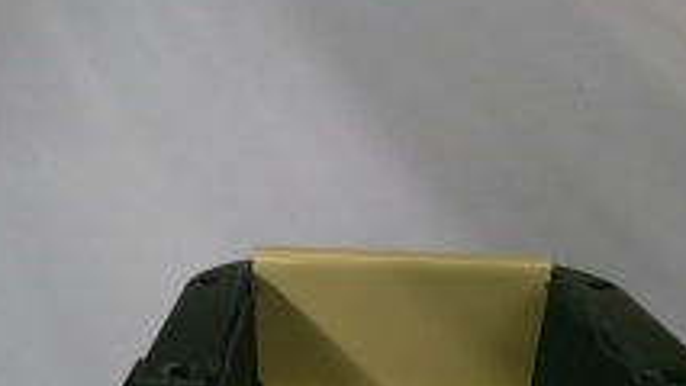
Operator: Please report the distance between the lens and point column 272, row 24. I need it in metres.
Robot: Around 0.229 metres
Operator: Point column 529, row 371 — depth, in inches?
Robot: Around 3.4 inches
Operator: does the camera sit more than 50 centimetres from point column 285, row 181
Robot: No
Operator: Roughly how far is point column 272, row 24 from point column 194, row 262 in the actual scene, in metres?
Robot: Around 0.084 metres
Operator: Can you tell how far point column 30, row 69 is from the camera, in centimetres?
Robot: Around 23.4 centimetres
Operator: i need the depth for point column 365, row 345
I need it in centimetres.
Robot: Around 8.4 centimetres
